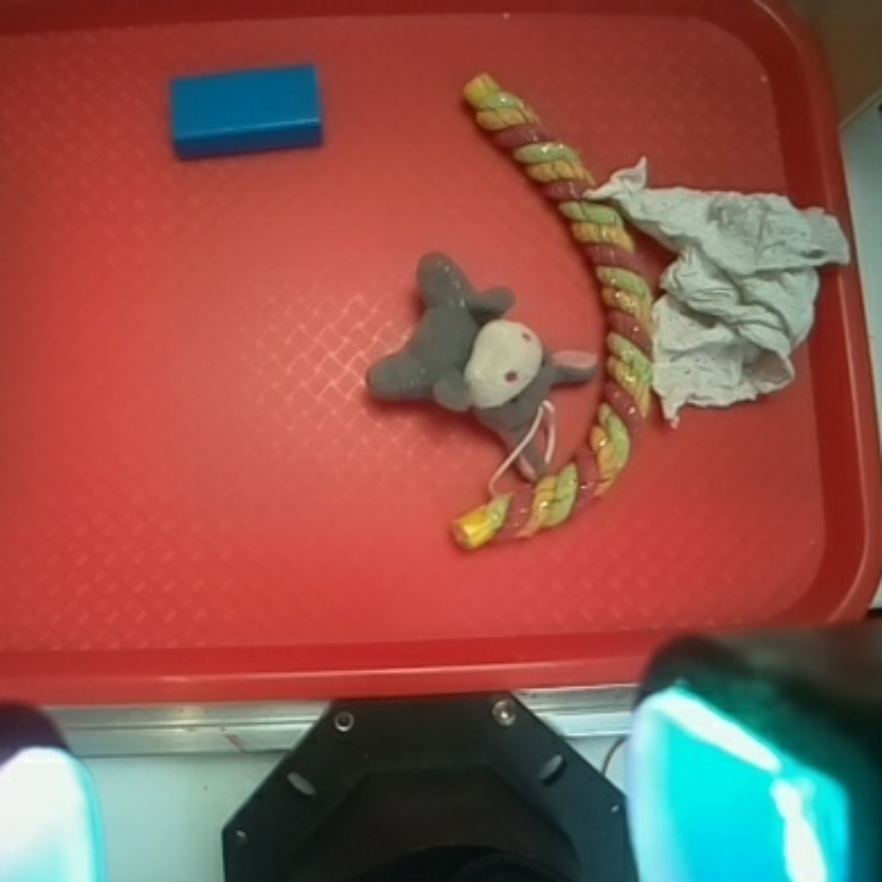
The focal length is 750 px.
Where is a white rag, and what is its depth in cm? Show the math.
Position in the image: (725, 286)
Edges: (708, 191), (775, 389)
Apparent span = √((775 - 708)² + (389 - 191)²) = 209 px
Real span ≈ 8.4 cm
Depth = focal length × real span / apparent span = 750 × 8.4 / 209 = 30.1 cm
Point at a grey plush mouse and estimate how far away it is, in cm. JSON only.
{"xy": [475, 354], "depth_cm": 26.2}
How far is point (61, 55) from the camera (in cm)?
30.5
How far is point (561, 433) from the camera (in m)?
0.300
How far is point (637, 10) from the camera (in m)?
0.310
